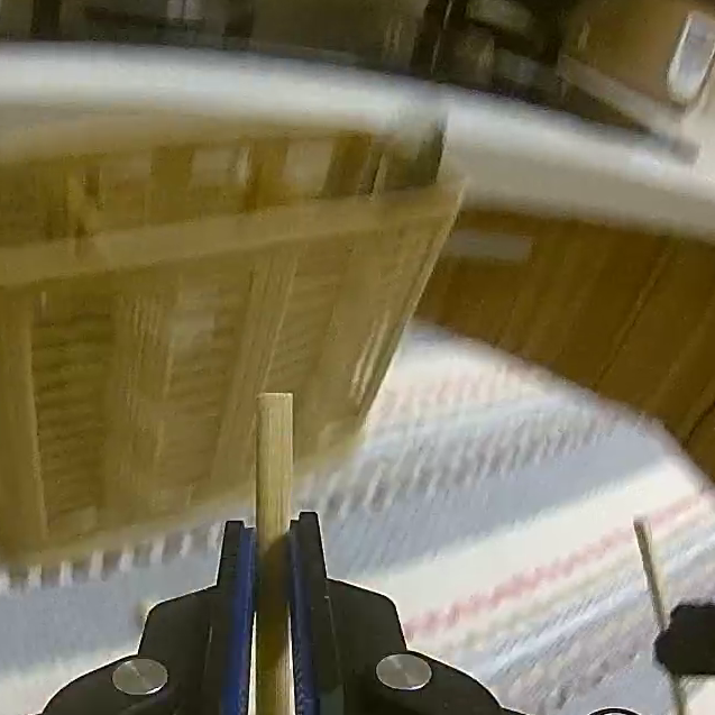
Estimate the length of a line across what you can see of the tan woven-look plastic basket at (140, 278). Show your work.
Actual size ≈ 14.7 cm
Opposite edges: (186, 123), (233, 488)
Size in the image = √((233 − 186)² + (488 − 123)²) = 368 px
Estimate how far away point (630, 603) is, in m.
0.300
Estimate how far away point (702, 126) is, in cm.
86.8
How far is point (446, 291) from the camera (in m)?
0.563
